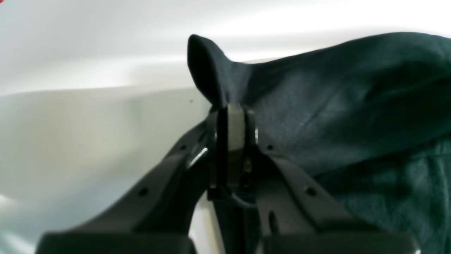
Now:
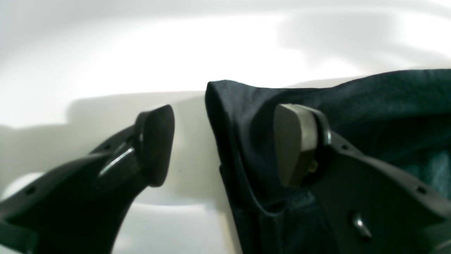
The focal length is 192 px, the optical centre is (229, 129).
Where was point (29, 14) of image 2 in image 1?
[8, 54]
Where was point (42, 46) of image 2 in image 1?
[20, 85]
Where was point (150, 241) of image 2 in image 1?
out of view
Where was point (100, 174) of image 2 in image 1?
on the gripper
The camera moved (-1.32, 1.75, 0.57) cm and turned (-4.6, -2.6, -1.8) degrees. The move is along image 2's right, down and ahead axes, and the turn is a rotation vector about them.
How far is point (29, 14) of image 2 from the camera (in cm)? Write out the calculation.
Same point in image 1: (8, 54)
Lens distortion: too large to triangulate
Depth ≈ 19.0 cm
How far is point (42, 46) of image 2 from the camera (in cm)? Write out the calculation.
Same point in image 1: (20, 85)
Lens distortion: too large to triangulate
Depth ≈ 18.6 cm
